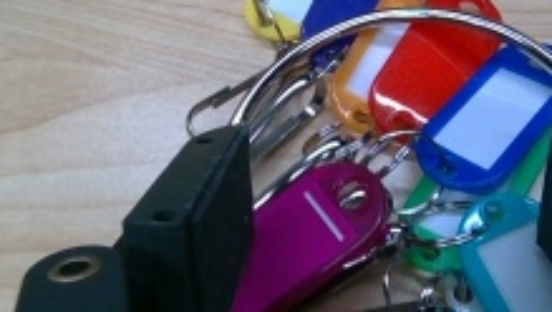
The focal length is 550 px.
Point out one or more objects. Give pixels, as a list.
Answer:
- large metal ring [424,16]

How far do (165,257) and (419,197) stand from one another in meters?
0.062

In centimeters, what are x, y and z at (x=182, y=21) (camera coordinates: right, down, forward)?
(-2.5, -3.7, 15.4)

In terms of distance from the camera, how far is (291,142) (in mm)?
131

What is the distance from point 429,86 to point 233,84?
0.165ft

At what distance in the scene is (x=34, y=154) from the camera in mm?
143

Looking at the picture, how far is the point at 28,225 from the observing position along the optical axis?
0.134 metres

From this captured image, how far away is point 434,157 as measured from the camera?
0.367 feet

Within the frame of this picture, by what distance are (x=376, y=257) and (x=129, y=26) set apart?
0.095m

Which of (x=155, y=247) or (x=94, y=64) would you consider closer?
(x=155, y=247)

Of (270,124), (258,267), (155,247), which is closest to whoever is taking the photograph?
(155,247)

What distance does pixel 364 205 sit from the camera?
4.12 inches

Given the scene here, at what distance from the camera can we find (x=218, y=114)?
138mm

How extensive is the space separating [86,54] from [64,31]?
0.038ft

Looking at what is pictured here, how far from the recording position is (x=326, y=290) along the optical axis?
10.8 centimetres

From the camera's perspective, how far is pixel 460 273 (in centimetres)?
10.7

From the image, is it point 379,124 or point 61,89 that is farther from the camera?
point 61,89

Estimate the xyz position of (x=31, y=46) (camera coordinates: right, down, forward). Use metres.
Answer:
(-0.066, -0.030, 0.158)
